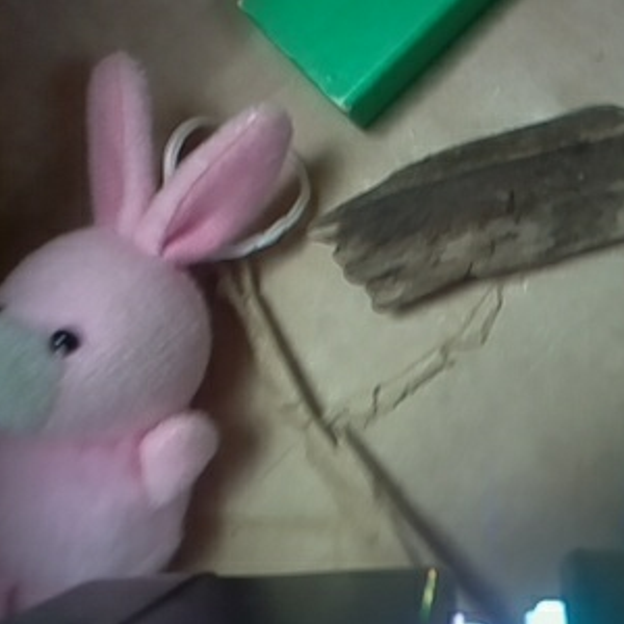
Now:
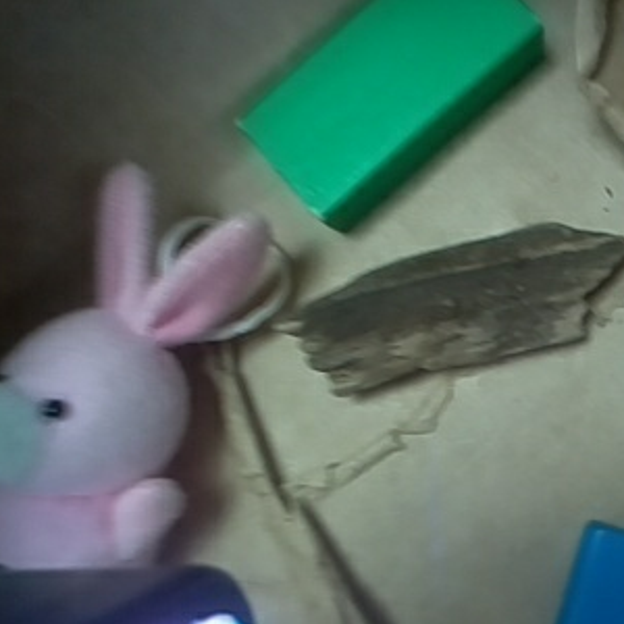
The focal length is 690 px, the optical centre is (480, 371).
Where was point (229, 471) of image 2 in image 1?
[262, 403]
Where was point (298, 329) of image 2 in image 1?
[334, 235]
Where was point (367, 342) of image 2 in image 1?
[410, 246]
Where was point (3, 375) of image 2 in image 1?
out of view
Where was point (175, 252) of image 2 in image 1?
[178, 157]
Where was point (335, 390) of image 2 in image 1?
[375, 304]
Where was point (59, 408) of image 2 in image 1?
[70, 339]
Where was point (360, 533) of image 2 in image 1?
[412, 460]
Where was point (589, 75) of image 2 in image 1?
out of view
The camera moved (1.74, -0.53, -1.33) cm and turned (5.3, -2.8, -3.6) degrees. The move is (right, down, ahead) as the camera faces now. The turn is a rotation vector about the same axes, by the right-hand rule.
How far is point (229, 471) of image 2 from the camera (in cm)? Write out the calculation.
Match in image 1: (262, 403)
Lens distortion: small
Corrected for the turn = (262, 403) rotated by (-5.3, 2.8, 3.6) degrees = (293, 454)
Shift in x = 293 - 229 = 64 px
Pixels from centre = 293 - 480 = -187 px
Depth = (focal length * move right - pixels from centre * move ahead) / shift = (690 * 1.74 - (-187) * (-1.33)) / 64 = (1200.6 - 248.71) / 64 = 951.89 / 64 = 14.9 cm
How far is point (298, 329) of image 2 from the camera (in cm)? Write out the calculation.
Match in image 1: (334, 235)
Lens distortion: small
Corrected for the turn = (334, 235) rotated by (-5.3, 2.8, 3.6) degrees = (377, 294)
Shift in x = 377 - 298 = 79 px
Pixels from centre = 377 - 480 = -103 px
Depth = (focal length * move right - pixels from centre * move ahead) / shift = (690 * 1.74 - (-103) * (-1.33)) / 79 = (1200.6 - 136.99) / 79 = 1063.61 / 79 = 13.5 cm
